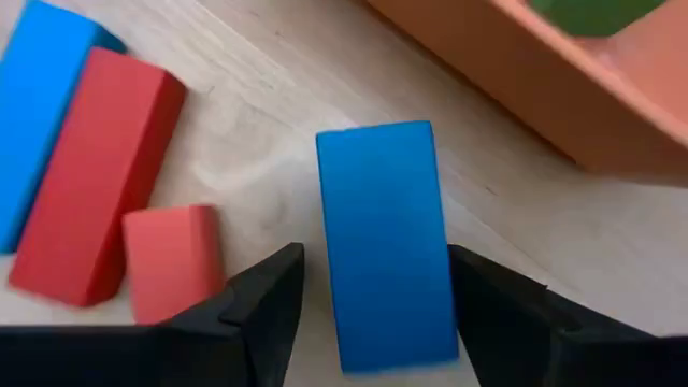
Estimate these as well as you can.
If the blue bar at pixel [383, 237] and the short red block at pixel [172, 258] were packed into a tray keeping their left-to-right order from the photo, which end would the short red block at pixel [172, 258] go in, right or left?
Left.
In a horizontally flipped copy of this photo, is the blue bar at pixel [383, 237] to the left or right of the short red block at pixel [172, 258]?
Left.
